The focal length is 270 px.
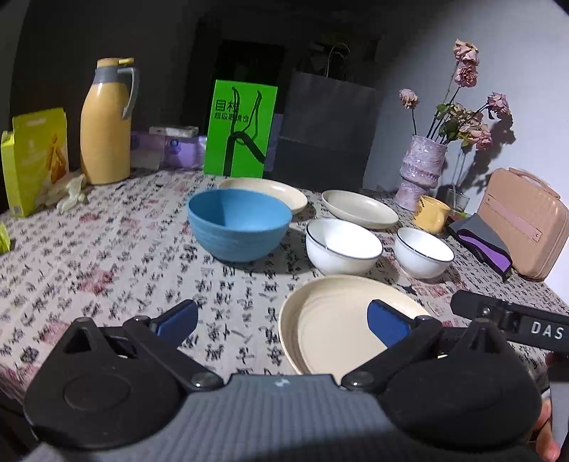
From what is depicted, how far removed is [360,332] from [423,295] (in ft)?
0.541

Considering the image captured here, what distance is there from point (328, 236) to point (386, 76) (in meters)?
2.003

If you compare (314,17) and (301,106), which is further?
(314,17)

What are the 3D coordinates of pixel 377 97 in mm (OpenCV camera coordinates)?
(258, -379, 623)

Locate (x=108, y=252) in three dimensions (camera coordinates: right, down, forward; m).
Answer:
(-0.257, 0.023, 0.329)

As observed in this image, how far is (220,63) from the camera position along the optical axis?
12.775 feet

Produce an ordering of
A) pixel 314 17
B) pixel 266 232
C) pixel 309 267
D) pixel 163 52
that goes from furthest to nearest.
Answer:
1. pixel 314 17
2. pixel 163 52
3. pixel 309 267
4. pixel 266 232

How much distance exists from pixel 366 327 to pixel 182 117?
12.575ft

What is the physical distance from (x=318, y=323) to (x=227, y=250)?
14.3 centimetres

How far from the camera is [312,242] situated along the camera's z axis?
0.356 metres

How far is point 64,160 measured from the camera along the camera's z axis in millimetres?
470

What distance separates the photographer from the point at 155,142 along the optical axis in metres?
0.685

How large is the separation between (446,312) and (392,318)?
0.317 metres

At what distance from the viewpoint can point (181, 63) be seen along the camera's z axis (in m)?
2.606

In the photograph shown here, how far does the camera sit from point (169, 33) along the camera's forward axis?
2008mm

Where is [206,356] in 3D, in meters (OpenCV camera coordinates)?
(-0.073, 0.115, 0.228)

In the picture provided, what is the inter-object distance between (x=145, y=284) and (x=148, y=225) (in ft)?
0.534

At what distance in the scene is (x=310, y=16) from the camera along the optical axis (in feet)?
10.241

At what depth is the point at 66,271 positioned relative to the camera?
0.268 m

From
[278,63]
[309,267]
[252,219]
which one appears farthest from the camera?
[278,63]

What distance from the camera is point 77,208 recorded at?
419 millimetres

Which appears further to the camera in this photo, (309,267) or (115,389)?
(309,267)

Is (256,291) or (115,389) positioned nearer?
(115,389)
